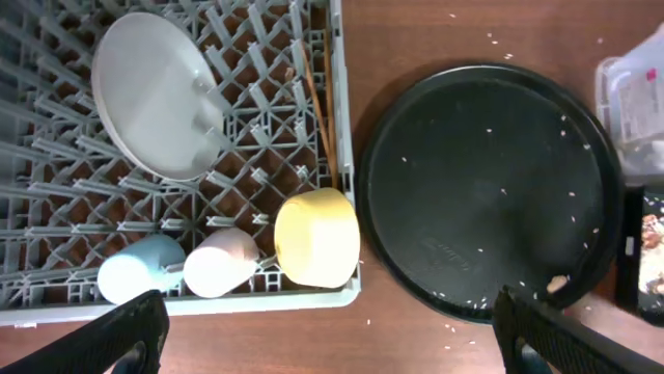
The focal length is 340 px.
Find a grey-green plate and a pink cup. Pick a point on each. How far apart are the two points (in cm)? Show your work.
Grey-green plate: pixel (156, 94), depth: about 39.0 cm
Pink cup: pixel (221, 263), depth: about 36.9 cm
Gap in the image plane: about 20.9 cm
Depth gap = 39.0 - 36.9 = 2.1 cm
Distance = sqrt(gap in the image plane^2 + depth gap^2) = sqrt(20.9^2 + 2.1^2) = 21.0 cm
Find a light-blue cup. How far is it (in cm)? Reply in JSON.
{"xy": [136, 272], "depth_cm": 36.5}
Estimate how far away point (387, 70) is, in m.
0.511
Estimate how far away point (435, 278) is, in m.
0.464
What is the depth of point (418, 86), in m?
0.491
